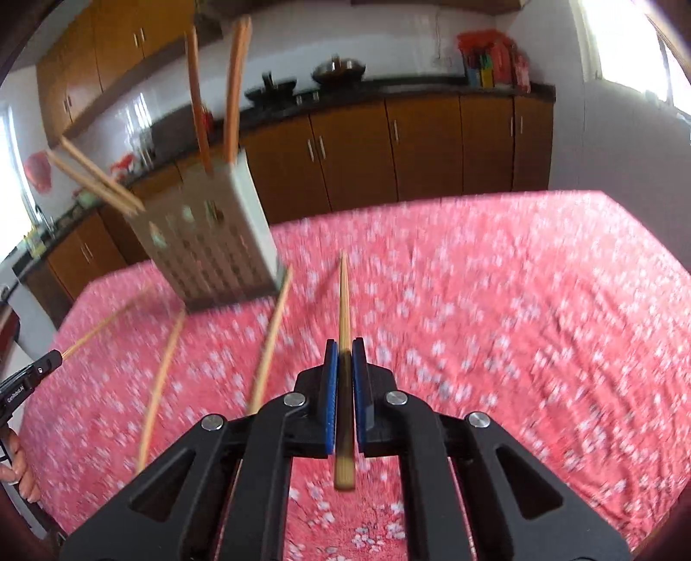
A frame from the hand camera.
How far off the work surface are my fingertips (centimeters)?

Approximately 7.2 centimeters.

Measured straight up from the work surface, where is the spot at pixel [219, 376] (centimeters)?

Approximately 0.0 centimeters.

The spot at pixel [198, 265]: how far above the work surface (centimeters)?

Approximately 6.2 centimeters.

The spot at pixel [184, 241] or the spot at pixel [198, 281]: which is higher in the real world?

The spot at pixel [184, 241].

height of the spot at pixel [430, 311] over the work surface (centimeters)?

Approximately 0.0 centimeters.

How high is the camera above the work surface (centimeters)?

Approximately 18.3 centimeters.

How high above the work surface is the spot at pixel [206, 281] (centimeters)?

Approximately 3.9 centimeters.

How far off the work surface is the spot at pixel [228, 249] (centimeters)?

Approximately 7.1 centimeters.

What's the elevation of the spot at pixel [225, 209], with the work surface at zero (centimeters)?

Approximately 11.2 centimeters.

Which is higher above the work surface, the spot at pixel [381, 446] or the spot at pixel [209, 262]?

The spot at pixel [381, 446].

